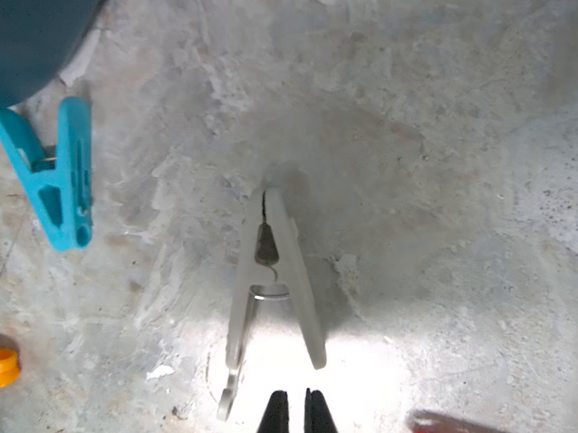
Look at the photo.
(1) Where along the depth axis is the point at (248, 96), counting from the camera, in cm? Roughly is fine. Reply in plain English.
Solution: The depth is 11 centimeters.
(2) Where along the depth axis is the point at (119, 315), counting from the camera, in cm? Roughly is fine. Reply in plain English.
Solution: The depth is 13 centimeters.
(3) Where along the depth axis is the point at (168, 34), counting from the camera, in cm? Roughly is fine. Reply in plain English.
Solution: The depth is 11 centimeters.
(4) Where along the depth axis is the point at (473, 303), counting from the camera, in cm? Roughly is fine. Reply in plain English.
Solution: The depth is 12 centimeters.
(5) Where along the depth axis is the point at (263, 278), counting from the camera, in cm? Roughly is fine. Reply in plain English.
Solution: The depth is 12 centimeters.
